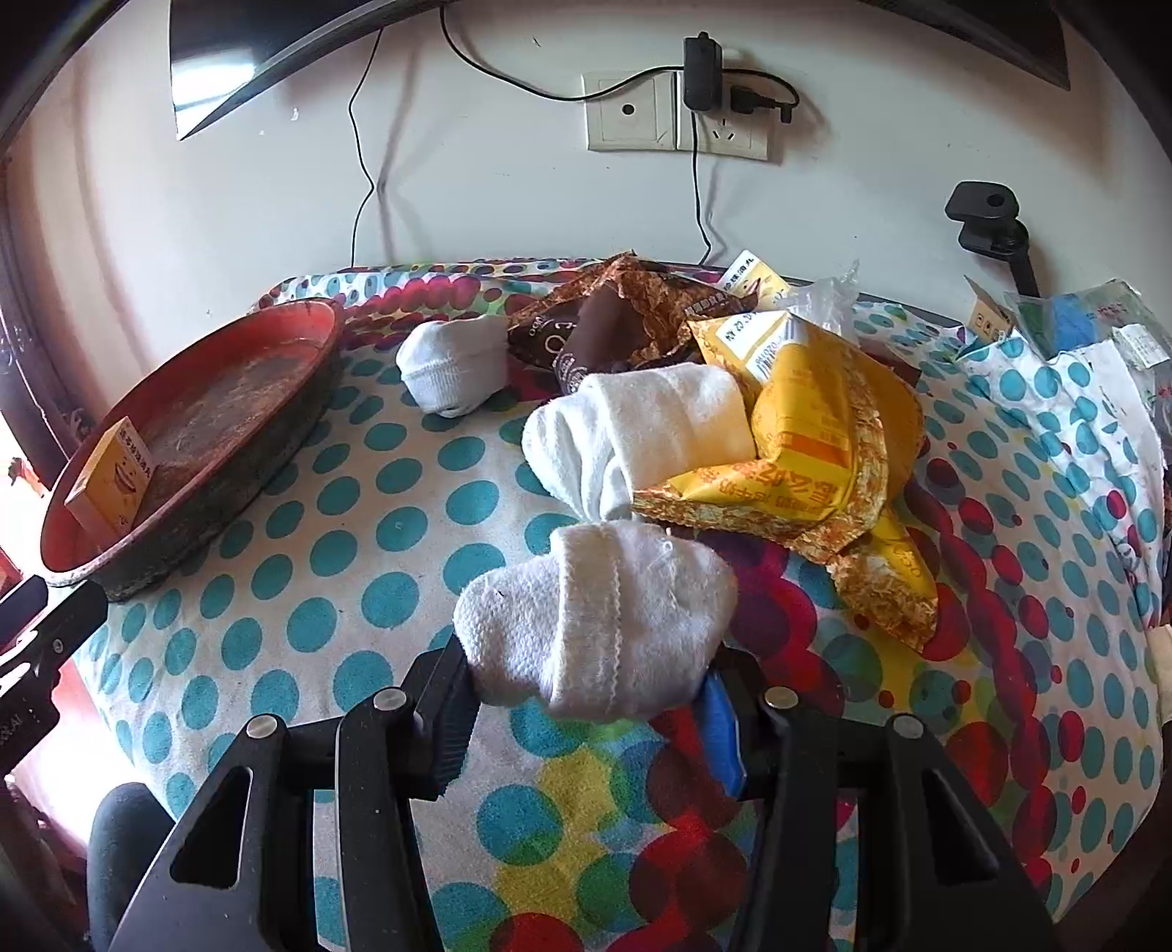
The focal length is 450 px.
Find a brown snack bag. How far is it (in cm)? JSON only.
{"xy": [624, 312], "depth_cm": 19.6}
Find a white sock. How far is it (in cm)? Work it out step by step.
Location: (612, 626)
Edges: (457, 603), (723, 634)
Size in pixels = sqrt((723 - 457)**2 + (634 - 603)**2) = 268 px
True size ~ 5.8 cm
Distance from the camera = focal length * true size / size in pixels = 450 * 5.8 / 268 = 9.7 cm
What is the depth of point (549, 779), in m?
0.109
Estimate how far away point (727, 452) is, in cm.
14.5
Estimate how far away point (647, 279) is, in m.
0.197
